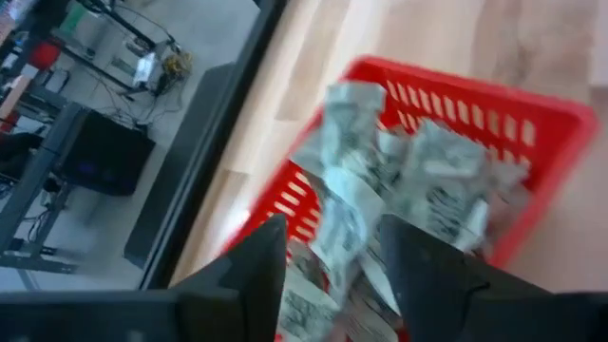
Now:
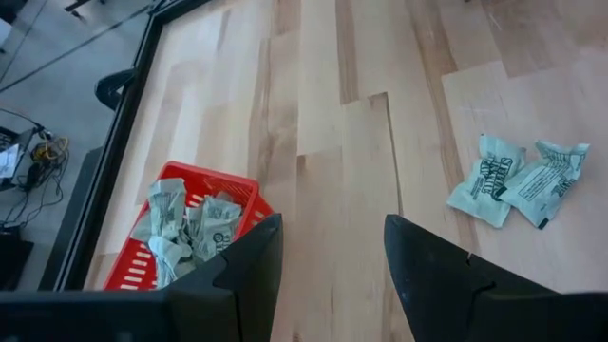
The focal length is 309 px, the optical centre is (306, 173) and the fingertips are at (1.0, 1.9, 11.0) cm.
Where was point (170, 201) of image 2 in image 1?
[356, 119]
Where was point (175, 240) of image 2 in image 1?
[367, 182]
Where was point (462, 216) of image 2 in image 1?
out of view
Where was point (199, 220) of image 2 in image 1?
[401, 159]
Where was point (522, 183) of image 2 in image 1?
out of view
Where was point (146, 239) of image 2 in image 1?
[312, 168]
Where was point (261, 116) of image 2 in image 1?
[504, 16]
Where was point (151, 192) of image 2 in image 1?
[328, 98]
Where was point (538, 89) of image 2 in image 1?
out of view
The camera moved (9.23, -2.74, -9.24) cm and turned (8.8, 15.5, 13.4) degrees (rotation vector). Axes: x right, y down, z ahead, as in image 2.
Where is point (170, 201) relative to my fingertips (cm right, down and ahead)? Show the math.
In image 1: (356, 119)
Lens distortion: small
Corrected for the turn = (356, 119) rotated by (-8.8, -15.5, -13.4) degrees = (264, 167)
Disparity in x = 264 − 170 = 94 px
Pixels from centre = 264 − 306 = -42 px
Depth = (focal length × move right − pixels from centre × move ahead) / disparity = (309 × 9.23 − (-42) × (-9.24)) / 94 = (2852.07 − 388.08) / 94 = 2463.99 / 94 = 26.2 cm
Right of the camera = (x − centre x) × depth / focal length = (170 − 306) × 26.2 / 309 = -11.5 cm
Down from the camera = (y − centre y) × depth / focal length = (201 − 173) × 26.2 / 309 = 2.4 cm
Offset = (right, down, depth) − fingertips = (-11.5, 2.4, 26.2) − (1.0, 1.9, 11.0) = (-12.5, 0.5, 15.2) cm
Is that point where the fingertips would close? no
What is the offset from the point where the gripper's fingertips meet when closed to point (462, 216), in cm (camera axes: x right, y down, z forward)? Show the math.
In image 1: out of view, so can't triangulate
Estimated depth ≈ 20.1 cm
Right of the camera = (x − centre x) × depth / focal length = (462 − 306) × 20.1 / 309 = 10.1 cm
Down from the camera = (y − centre y) × depth / focal length = (216 − 173) × 20.1 / 309 = 2.8 cm
Offset = (right, down, depth) − fingertips = (10.1, 2.8, 20.1) − (1.0, 1.9, 11.0) = (9.1, 0.9, 9.1) cm
Is that point where the fingertips would close? no
